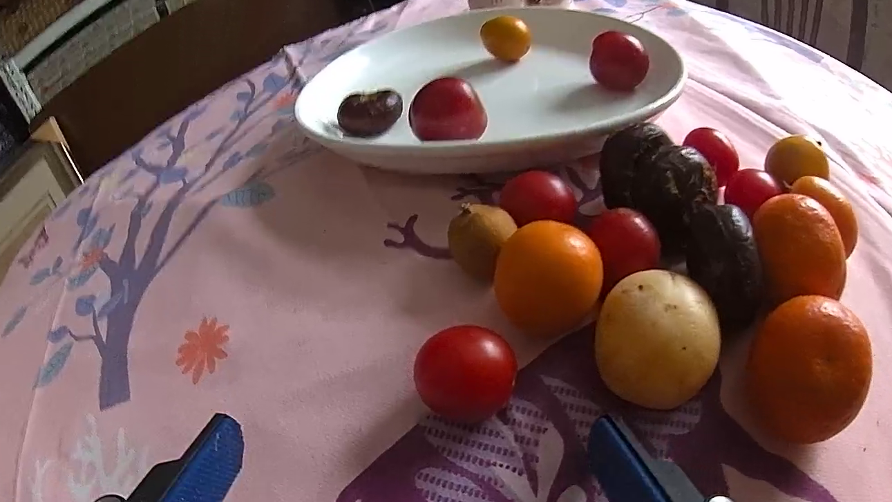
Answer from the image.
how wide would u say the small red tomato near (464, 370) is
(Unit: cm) 3.0 cm
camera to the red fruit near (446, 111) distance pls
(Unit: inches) 7.5 in
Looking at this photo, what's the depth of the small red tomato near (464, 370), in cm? 11.8 cm
